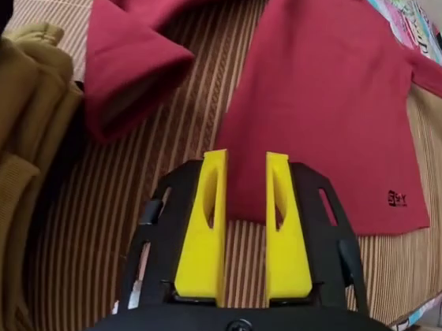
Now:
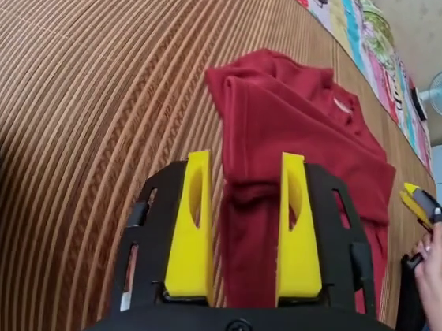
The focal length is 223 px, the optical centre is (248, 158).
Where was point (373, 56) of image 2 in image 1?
[390, 3]
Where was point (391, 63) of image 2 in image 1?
[410, 9]
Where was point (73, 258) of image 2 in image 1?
[150, 177]
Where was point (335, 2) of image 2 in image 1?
out of view
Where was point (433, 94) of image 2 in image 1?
out of view
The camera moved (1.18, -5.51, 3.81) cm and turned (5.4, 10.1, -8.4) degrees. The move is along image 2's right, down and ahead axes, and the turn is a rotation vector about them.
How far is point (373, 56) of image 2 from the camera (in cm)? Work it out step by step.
Match in image 1: (390, 3)
Lens distortion: too large to triangulate
Depth ≈ 75.3 cm
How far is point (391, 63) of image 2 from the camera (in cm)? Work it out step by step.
Match in image 1: (410, 9)
Lens distortion: too large to triangulate
Depth ≈ 82.5 cm
